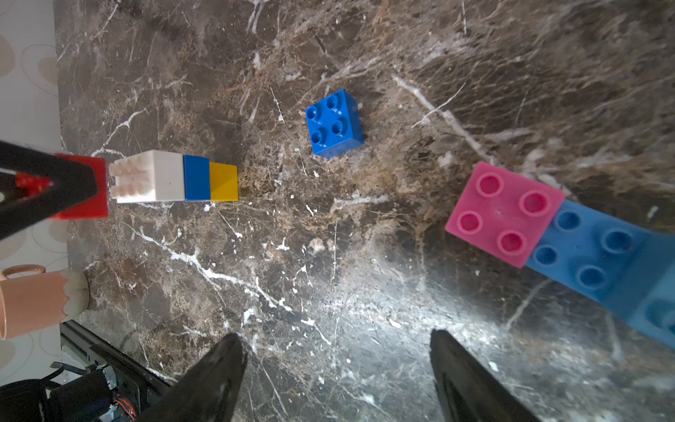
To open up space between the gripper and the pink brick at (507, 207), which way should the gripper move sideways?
left
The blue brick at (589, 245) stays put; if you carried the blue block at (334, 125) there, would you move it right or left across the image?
right
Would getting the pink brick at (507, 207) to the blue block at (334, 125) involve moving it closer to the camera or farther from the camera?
farther
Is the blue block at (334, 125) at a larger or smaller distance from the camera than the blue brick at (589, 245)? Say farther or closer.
farther
